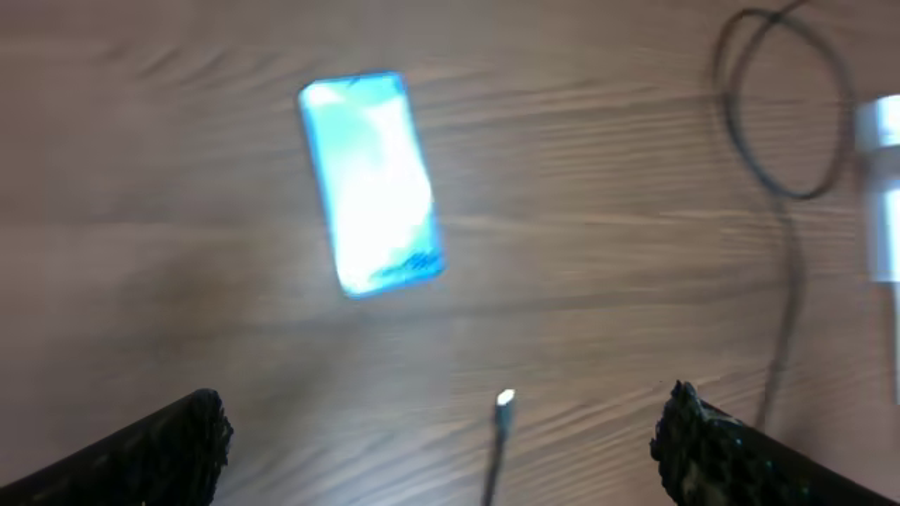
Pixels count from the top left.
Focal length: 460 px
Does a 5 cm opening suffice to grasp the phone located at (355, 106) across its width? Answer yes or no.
No.

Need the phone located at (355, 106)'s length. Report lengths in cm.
16 cm.

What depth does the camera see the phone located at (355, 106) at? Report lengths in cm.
33 cm.

